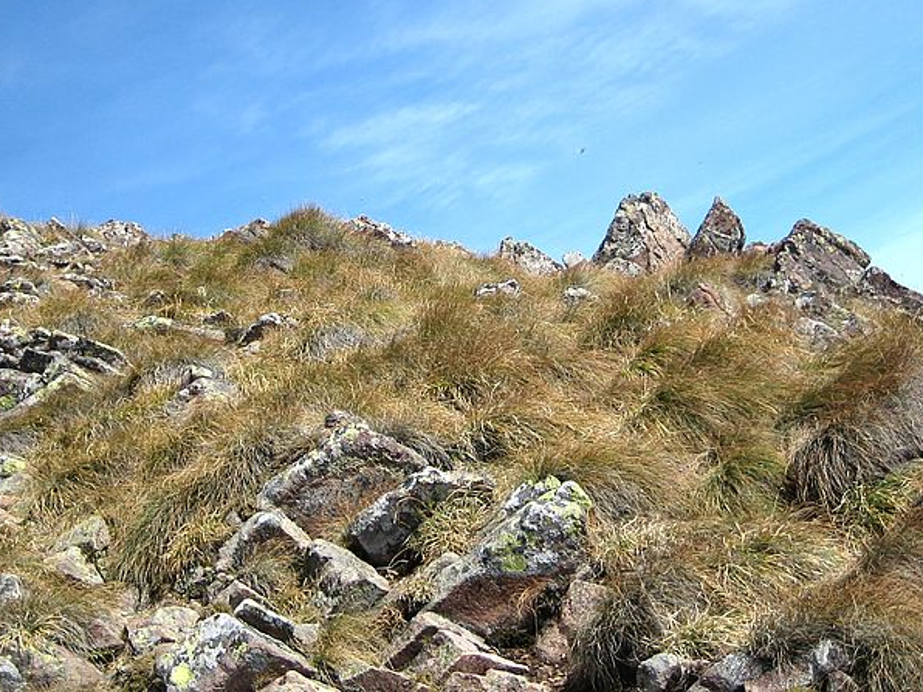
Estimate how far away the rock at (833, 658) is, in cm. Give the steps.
Edges: (807, 657), (852, 657)
Physical span: about 24.3 cm
Apparent span = 852 - 807 = 45 px
Focal length: about 1000 px
Depth = focal length * physical span / apparent span = 1000 * 24.3 / 45 = 540.0 cm
